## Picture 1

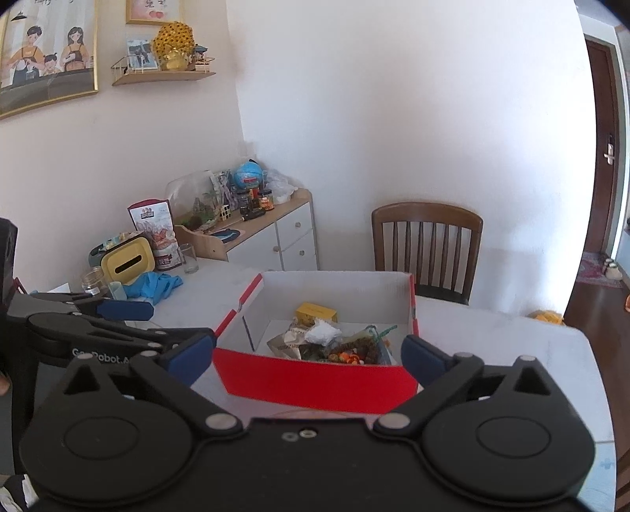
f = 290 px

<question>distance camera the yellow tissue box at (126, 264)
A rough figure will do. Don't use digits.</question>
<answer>seven hundred fifty-three millimetres</answer>
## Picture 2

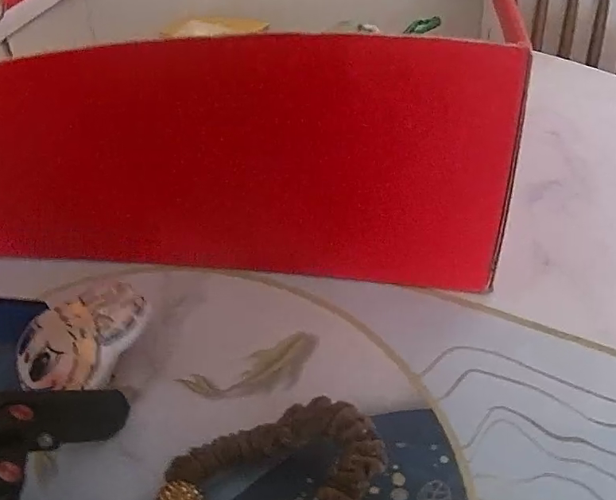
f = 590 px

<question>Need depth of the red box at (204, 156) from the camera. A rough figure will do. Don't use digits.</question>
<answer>two hundred twelve millimetres</answer>
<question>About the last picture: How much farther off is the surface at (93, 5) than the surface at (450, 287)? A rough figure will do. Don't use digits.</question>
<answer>one hundred fifty-four millimetres</answer>
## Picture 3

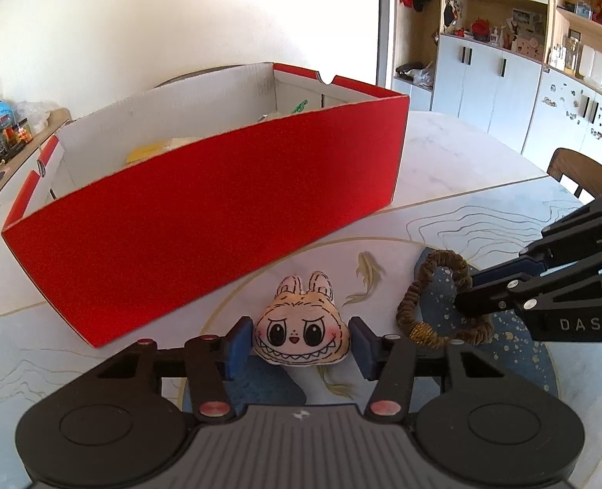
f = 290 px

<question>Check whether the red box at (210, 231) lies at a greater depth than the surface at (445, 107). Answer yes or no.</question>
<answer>no</answer>
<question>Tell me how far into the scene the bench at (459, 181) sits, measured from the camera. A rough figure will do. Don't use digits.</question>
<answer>three hundred seven millimetres</answer>
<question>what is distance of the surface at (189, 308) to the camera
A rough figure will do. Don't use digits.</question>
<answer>one hundred eighty-six millimetres</answer>
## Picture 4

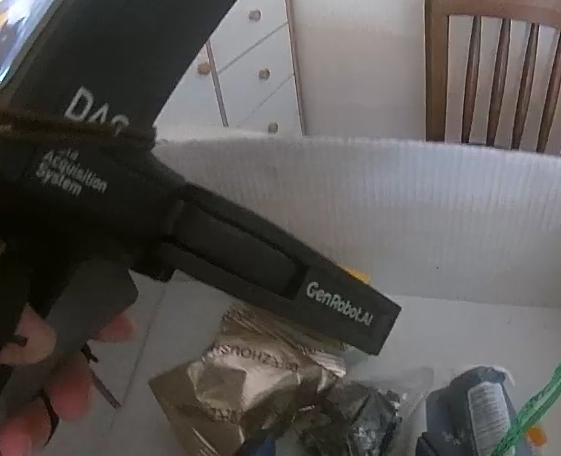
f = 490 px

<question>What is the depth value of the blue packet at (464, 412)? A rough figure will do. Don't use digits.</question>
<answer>one hundred eighty-one millimetres</answer>
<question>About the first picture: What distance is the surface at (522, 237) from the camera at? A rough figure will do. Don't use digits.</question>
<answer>nine hundred sixty-nine millimetres</answer>
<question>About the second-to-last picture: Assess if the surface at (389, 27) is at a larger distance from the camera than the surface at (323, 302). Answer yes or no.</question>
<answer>yes</answer>
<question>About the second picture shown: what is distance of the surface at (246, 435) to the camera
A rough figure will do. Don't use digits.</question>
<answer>one hundred seventy-nine millimetres</answer>
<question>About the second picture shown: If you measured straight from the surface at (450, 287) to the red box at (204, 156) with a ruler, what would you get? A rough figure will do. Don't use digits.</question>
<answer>one hundred eight millimetres</answer>
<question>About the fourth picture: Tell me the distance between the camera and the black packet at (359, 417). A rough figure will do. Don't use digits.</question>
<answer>one hundred ninety-seven millimetres</answer>
